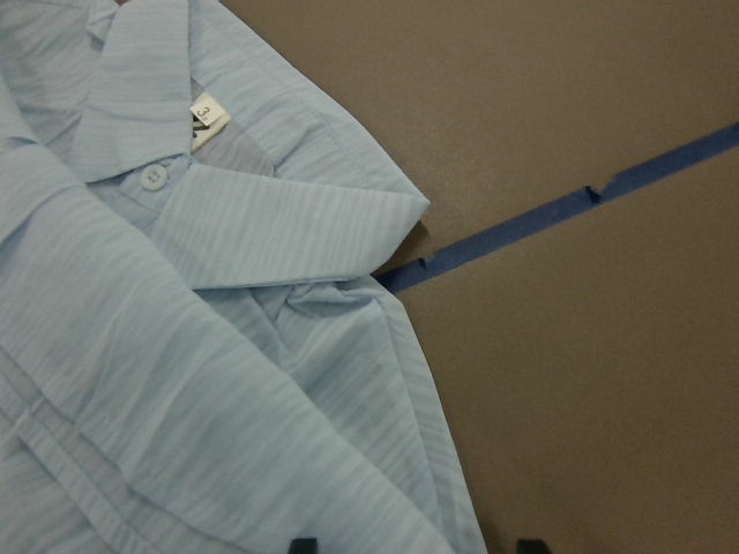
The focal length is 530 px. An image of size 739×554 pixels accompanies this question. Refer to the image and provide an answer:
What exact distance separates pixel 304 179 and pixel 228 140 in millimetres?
46

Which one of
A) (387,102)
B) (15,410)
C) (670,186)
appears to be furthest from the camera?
(387,102)

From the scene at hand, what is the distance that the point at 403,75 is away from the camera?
0.829ft

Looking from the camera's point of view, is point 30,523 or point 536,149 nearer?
point 30,523

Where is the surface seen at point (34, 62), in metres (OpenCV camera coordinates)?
(-0.180, -0.113, 0.283)

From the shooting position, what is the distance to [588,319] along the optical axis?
191mm

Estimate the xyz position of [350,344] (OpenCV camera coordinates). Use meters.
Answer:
(-0.007, 0.025, 0.189)

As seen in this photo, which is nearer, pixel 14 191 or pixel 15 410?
pixel 15 410

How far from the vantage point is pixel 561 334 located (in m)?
0.190

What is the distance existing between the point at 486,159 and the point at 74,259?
16.8 centimetres

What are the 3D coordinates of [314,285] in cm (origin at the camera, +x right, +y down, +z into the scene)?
(-2.1, 0.4, 19.7)

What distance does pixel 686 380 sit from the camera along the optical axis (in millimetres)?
178

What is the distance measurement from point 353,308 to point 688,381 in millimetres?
116

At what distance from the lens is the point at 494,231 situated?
210 mm

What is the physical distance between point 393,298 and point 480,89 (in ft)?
0.371

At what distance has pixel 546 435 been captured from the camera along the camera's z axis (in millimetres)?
176

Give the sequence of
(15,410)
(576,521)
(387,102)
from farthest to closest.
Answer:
1. (387,102)
2. (15,410)
3. (576,521)

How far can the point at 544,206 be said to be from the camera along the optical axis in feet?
0.700

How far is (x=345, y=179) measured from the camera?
0.222 m

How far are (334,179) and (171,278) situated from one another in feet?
0.250

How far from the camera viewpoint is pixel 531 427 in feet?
0.582

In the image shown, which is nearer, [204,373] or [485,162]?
[204,373]

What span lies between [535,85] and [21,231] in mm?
224
